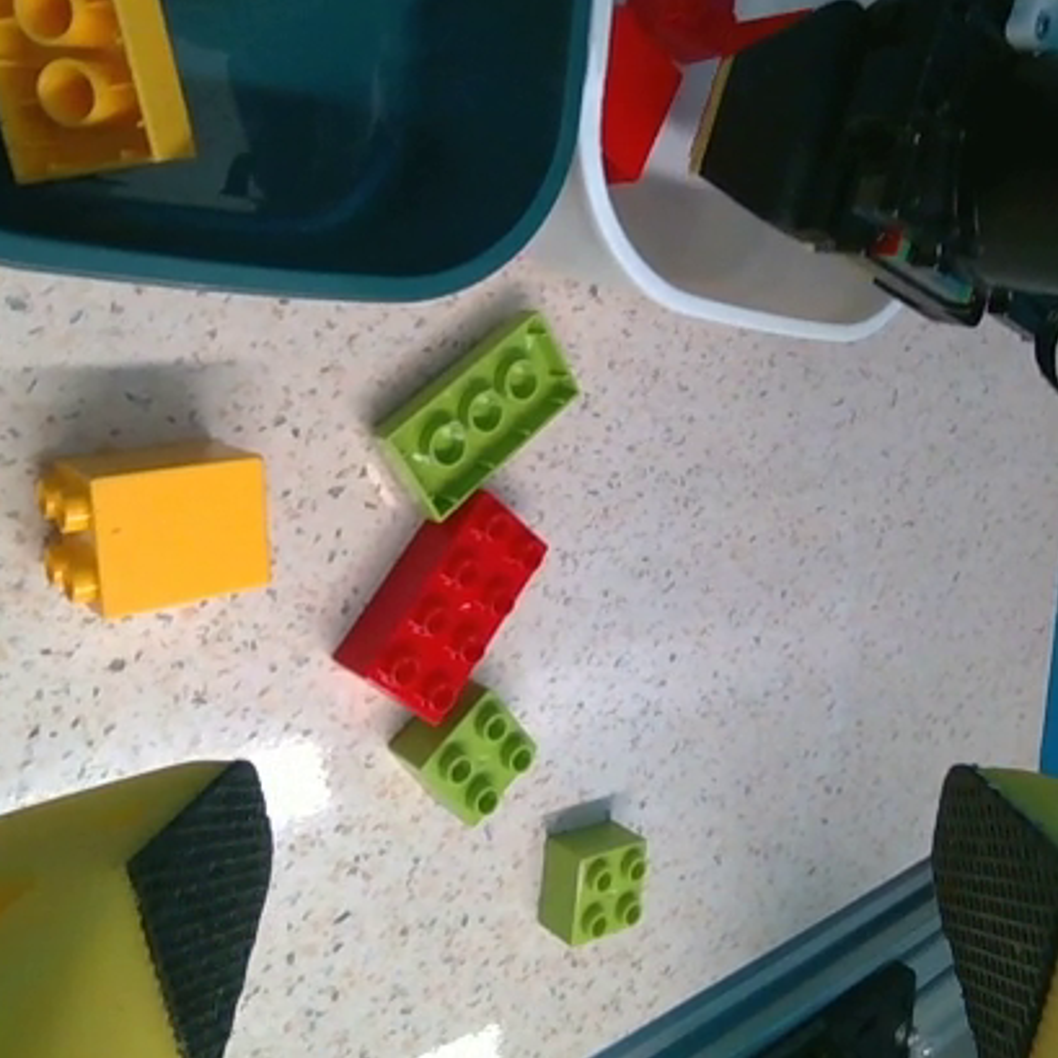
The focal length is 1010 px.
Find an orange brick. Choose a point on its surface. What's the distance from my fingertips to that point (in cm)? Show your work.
Where the fingertips would meet: pixel (600, 816), depth: about 9.3 cm
Orange brick: pixel (161, 526), depth: about 22.1 cm
Forward = object depth - fingertip depth = 22.1 - 9.3 = 12.8 cm
Right of the fingertips: about -9.5 cm
Down from the fingertips: about -1.7 cm
Total distance = sqrt(forward^2 + right^2 + down^2) = sqrt(12.8^2 + (-9.5)^2 + (-1.7)^2) = 16.0 cm
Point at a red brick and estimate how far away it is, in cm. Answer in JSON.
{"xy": [438, 601], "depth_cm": 28.8}
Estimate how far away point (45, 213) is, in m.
0.219
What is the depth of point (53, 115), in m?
0.203
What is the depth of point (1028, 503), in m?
0.570
